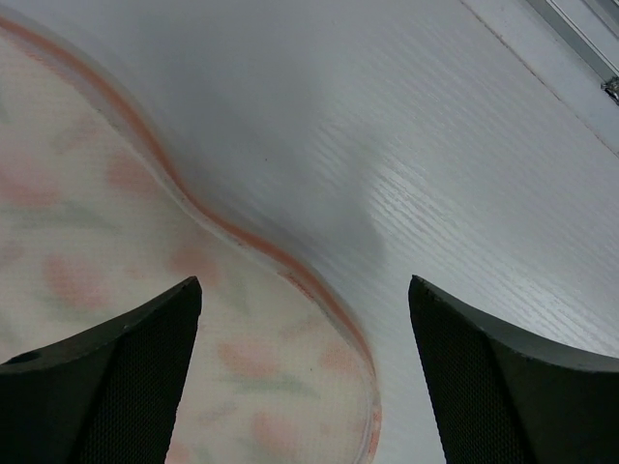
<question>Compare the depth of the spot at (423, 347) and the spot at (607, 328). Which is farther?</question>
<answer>the spot at (607, 328)</answer>
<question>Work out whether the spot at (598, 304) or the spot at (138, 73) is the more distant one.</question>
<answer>the spot at (598, 304)</answer>
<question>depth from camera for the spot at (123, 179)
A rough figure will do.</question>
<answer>152 mm</answer>
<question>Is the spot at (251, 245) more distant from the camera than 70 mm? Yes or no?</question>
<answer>yes</answer>
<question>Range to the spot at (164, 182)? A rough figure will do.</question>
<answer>148 mm</answer>
